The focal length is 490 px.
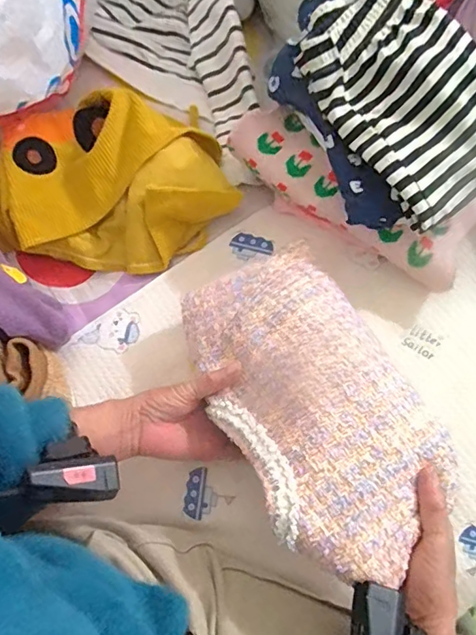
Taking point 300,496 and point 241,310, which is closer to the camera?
point 300,496

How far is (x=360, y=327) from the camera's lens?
1.432 ft

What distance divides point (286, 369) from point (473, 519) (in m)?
0.262

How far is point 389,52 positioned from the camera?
0.465 m

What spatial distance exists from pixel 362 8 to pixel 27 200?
380 millimetres

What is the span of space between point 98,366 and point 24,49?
0.301 meters

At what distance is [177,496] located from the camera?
49.0 cm

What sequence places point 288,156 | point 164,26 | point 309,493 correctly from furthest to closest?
point 164,26
point 288,156
point 309,493

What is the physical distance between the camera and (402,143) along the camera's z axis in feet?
1.488

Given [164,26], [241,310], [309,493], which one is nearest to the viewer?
[309,493]

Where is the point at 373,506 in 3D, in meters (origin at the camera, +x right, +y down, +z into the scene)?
(0.101, 0.140, 0.348)

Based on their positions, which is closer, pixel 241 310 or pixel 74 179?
pixel 241 310

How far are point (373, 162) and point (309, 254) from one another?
0.104 metres

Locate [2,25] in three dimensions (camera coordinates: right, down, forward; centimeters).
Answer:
(-18.9, -23.4, 44.1)

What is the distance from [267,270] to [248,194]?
146 millimetres

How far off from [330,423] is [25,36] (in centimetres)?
42.2

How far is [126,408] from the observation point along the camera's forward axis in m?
0.446

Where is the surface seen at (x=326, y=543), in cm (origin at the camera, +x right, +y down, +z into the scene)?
(6.4, 16.3, 33.8)

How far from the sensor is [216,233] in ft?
1.945

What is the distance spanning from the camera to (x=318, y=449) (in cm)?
36.3

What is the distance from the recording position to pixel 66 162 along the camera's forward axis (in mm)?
574

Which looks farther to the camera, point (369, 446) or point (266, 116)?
point (266, 116)

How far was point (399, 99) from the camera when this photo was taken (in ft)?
1.520
